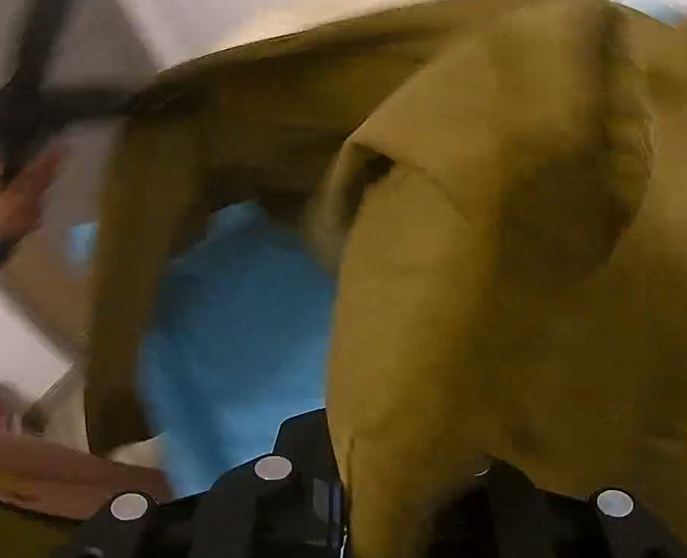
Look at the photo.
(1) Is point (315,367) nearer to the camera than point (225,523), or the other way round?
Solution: point (225,523)
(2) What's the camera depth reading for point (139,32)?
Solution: 1297 millimeters
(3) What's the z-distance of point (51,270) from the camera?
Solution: 1419 millimeters
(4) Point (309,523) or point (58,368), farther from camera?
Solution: point (58,368)
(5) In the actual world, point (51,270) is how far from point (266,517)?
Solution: 1693 millimeters
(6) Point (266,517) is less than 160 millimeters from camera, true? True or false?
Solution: true
